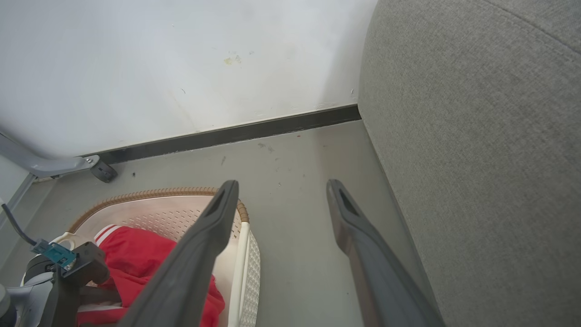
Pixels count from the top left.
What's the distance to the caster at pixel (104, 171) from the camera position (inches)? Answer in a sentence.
The caster at pixel (104, 171) appears at a camera distance of 22.3 in.
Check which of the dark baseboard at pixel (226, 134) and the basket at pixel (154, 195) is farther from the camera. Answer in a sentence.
In this photo, of the dark baseboard at pixel (226, 134) and the basket at pixel (154, 195), the more distant one is the dark baseboard.
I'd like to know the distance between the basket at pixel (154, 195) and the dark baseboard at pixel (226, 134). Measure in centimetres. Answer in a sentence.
The 3D distance between the basket at pixel (154, 195) and the dark baseboard at pixel (226, 134) comes to 27.0 cm.
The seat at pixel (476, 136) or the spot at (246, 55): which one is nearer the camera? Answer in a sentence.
Of the seat at pixel (476, 136) and the spot at (246, 55), nearest the camera position is the seat at pixel (476, 136).
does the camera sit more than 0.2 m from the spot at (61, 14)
Yes
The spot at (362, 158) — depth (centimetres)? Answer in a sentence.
Relative to the camera, the spot at (362, 158) sits at a depth of 47.6 cm.
